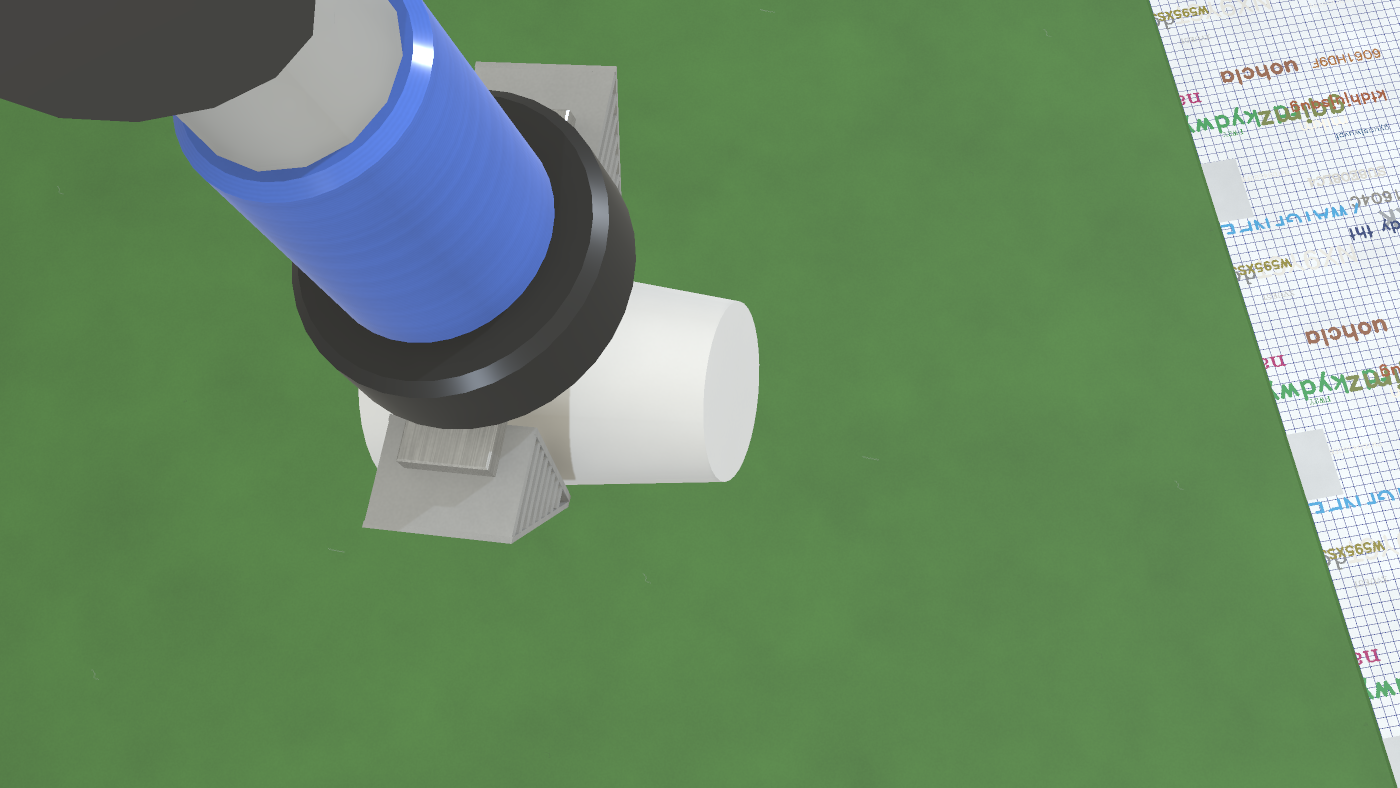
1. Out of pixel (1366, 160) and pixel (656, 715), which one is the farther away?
Pixel (1366, 160)
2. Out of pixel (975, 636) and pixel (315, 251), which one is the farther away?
Pixel (975, 636)
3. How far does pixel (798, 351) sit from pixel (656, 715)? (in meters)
0.16 m
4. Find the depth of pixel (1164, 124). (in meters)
0.91 m
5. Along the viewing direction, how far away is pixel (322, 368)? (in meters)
0.87 m
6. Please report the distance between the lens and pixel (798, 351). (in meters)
0.87 m
